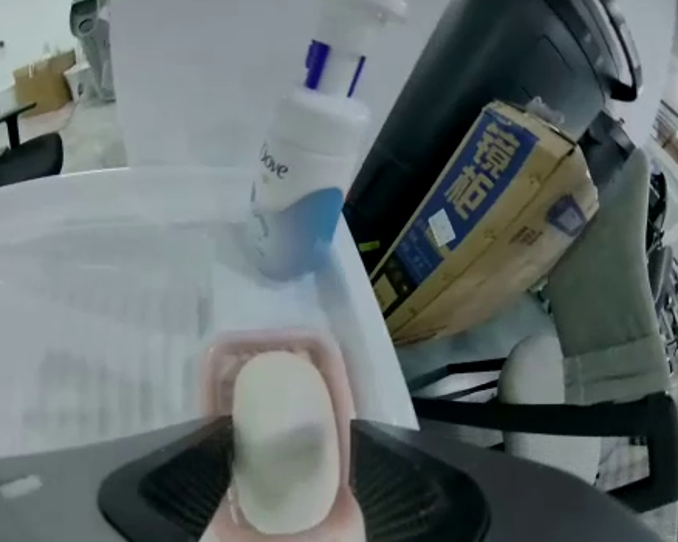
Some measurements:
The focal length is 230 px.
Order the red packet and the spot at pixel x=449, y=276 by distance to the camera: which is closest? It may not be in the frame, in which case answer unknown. unknown
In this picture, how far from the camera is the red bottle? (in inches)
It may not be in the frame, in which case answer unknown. unknown
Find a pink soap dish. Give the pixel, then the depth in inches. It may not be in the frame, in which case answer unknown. x=328, y=360, 5.7 inches
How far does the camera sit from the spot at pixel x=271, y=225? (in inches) 5.6
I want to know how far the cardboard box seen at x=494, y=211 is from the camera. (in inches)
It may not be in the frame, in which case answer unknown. 13.9
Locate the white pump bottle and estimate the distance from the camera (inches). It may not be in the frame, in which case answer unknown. x=299, y=172, 4.4 inches
